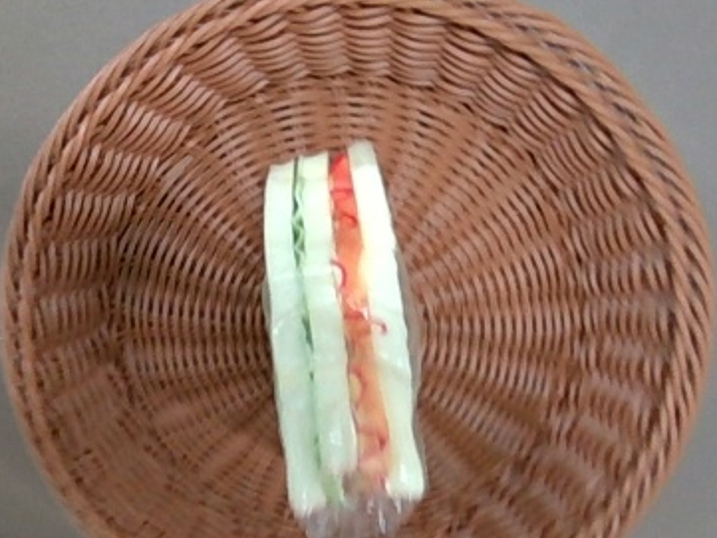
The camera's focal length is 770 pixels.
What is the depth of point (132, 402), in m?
0.38
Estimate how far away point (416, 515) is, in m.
0.38
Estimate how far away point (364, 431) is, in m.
0.26
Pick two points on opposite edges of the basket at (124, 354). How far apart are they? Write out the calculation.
Real size ≈ 29.1 cm
Edge pixels: (16, 409), (697, 204)
Size in the image = sqrt((697 - 16)^2 + (409 - 204)^2) = 711 px
